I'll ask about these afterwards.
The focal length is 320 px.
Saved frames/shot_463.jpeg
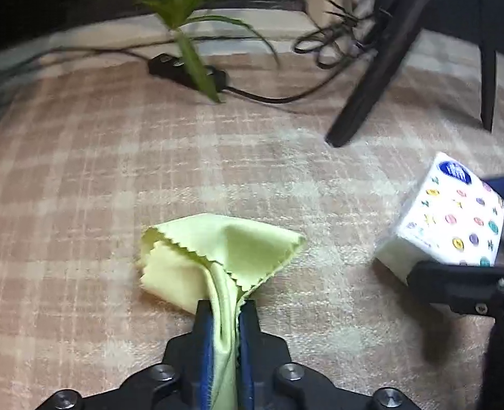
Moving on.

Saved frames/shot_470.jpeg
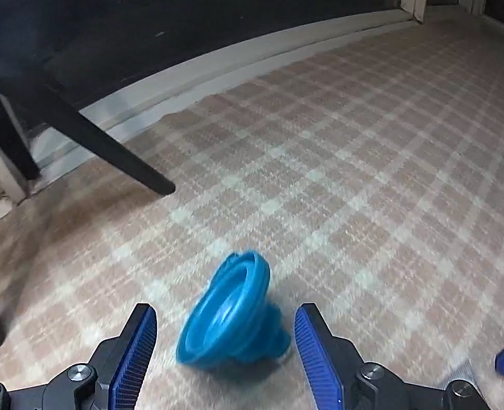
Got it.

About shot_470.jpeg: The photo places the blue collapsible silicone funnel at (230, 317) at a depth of 11.8 cm.
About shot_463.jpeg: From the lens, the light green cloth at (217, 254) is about 12.0 cm away.
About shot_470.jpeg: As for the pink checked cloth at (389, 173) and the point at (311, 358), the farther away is the pink checked cloth at (389, 173).
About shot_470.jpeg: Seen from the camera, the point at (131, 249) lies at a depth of 20.4 cm.
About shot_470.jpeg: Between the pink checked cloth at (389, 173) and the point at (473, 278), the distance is 11.0 cm.
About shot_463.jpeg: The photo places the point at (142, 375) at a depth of 7.1 cm.
